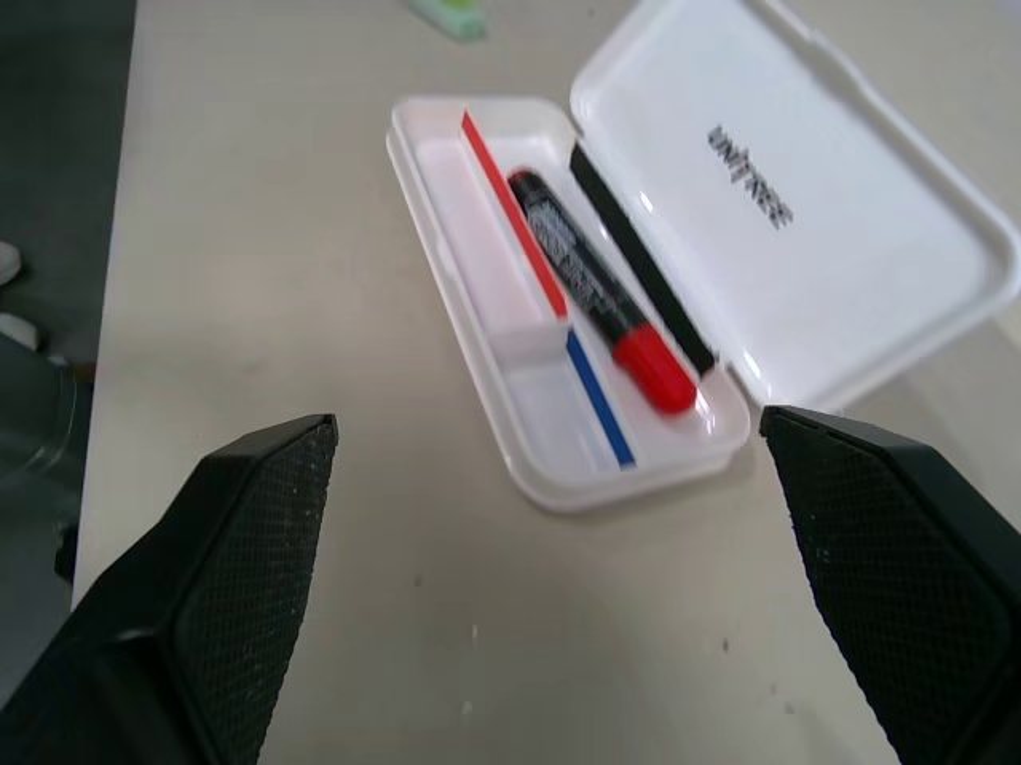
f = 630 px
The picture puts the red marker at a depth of 26.1 centimeters.
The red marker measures 1.9 centimeters across.
